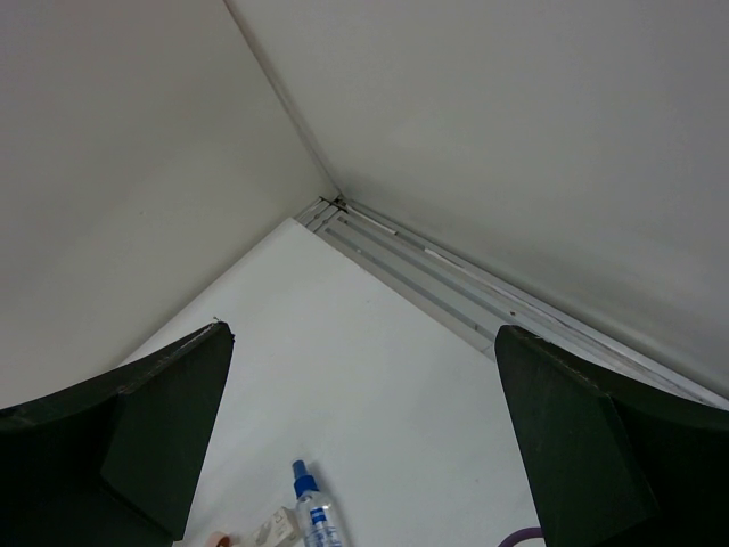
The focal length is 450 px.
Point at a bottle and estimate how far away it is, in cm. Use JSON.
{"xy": [317, 519], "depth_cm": 41.7}
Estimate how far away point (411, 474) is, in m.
0.434
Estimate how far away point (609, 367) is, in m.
0.444
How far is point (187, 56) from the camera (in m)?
0.622
